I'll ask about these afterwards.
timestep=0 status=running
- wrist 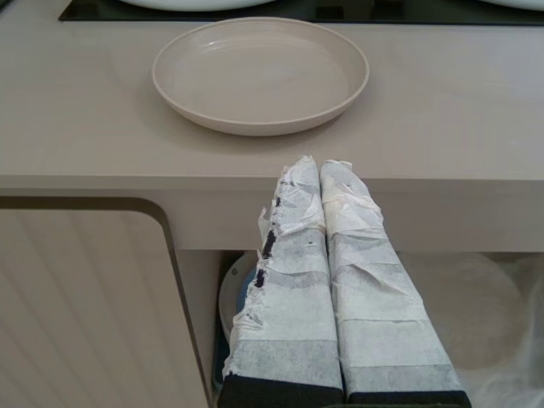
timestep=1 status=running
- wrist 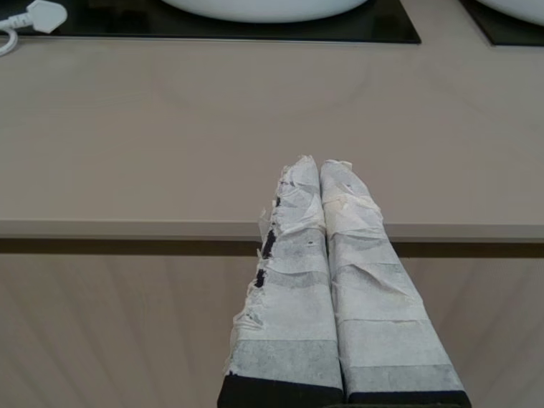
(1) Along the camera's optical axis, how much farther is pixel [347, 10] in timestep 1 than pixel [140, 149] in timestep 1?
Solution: Roughly 170 mm.
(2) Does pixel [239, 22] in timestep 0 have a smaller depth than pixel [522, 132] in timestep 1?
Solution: No.
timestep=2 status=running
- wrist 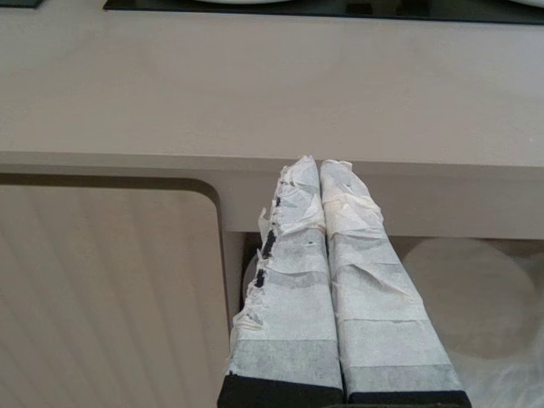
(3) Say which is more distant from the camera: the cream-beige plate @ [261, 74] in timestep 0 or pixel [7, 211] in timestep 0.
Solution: The cream-beige plate @ [261, 74] in timestep 0.
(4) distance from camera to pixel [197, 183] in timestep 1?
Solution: Roughly 351 mm.
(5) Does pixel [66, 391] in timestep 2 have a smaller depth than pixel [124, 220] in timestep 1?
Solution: No.
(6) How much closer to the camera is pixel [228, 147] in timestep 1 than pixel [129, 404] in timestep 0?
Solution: 249 mm.
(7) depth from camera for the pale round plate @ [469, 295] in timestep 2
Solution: Roughly 769 mm.
